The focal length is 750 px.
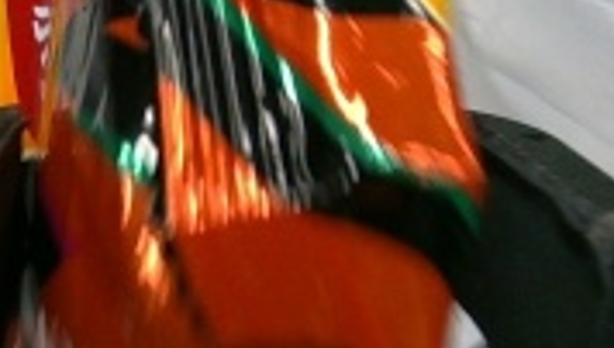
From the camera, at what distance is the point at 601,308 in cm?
7.7

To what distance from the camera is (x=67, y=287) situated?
7.9cm

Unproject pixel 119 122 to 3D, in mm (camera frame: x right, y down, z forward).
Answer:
(-19, -5, 73)

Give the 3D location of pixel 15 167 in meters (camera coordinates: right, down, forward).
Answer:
(-0.035, -0.001, 0.086)

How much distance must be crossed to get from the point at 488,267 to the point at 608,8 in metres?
0.331

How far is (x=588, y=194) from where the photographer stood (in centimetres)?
8.4

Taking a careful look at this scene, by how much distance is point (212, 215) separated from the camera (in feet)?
0.234

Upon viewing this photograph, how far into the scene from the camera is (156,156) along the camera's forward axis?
0.234ft

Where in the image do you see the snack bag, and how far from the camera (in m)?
(243, 84), 0.075 m

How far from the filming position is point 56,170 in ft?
0.266

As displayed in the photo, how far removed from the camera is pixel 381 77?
0.080 meters

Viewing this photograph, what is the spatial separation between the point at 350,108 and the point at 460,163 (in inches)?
0.52

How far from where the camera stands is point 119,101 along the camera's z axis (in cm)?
7.3

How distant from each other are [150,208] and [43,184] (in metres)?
0.021
